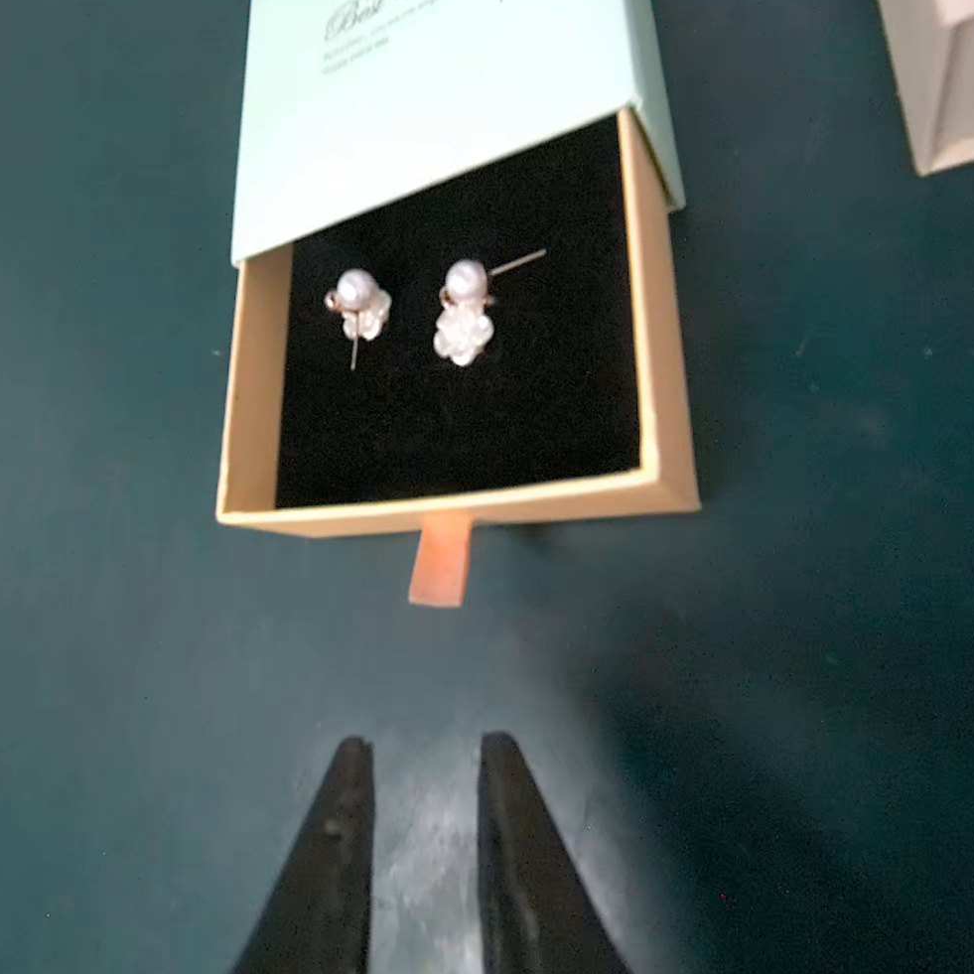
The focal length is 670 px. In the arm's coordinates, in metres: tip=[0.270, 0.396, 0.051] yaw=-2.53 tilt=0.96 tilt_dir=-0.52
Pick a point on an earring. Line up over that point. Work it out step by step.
Earring: at (355, 297)
Going straight down, the gripper lands at: (533, 765)
Error right in the image ≈ -0.018 m
Error up in the image ≈ 0.082 m
Image right, in the arm's axes = (cos(yaw), sin(yaw)) = (cos(-2.53), sin(-2.53)) = (-0.819, -0.574)
Image up, in the arm's axes = (-sin(yaw), cos(yaw)) = (0.574, -0.819)
Move = error right × image right + error up × image up = -0.018 × (-0.819, -0.574) + 0.082 × (0.574, -0.819) = (0.062, -0.057) m
New position = tip + move = (0.270, 0.396) + (0.062, -0.057) = (0.332, 0.339) m
Length of the move = √(0.062² + (-0.057)²) = 0.084 m
Lined up to begin with (within 0.02 m)? 0.084 ≥ 0.02, so no
